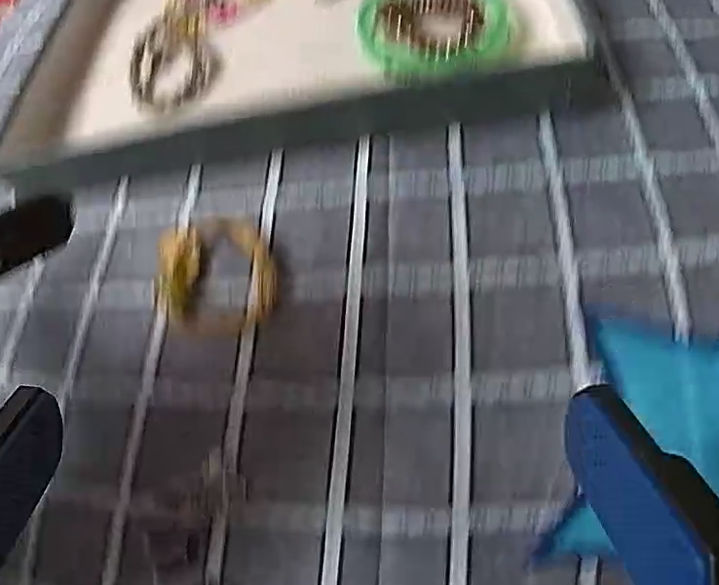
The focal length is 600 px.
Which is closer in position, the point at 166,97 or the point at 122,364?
the point at 122,364

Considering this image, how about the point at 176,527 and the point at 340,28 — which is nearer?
the point at 176,527

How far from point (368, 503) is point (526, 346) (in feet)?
0.24

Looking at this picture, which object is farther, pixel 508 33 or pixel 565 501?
pixel 508 33

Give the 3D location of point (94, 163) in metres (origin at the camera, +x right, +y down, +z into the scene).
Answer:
(-0.123, -0.058, 0.254)

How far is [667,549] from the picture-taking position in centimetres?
7.5

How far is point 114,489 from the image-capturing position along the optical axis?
0.654 ft

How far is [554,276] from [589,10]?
15.9cm

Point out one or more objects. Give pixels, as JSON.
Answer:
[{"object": "green bangle", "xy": [435, 25]}, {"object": "yellow bracelet", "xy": [216, 274]}]

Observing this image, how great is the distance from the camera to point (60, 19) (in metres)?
0.32

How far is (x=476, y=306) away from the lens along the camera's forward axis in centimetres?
20.8

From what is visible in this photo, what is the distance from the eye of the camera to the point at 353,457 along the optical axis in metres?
0.19

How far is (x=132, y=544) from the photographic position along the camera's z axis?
0.617 feet

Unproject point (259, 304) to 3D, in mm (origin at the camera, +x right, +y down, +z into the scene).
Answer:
(-37, 5, 223)

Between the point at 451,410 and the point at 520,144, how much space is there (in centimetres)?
11.4

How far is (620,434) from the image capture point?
0.09 metres

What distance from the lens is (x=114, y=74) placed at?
318 mm

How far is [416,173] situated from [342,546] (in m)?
0.15
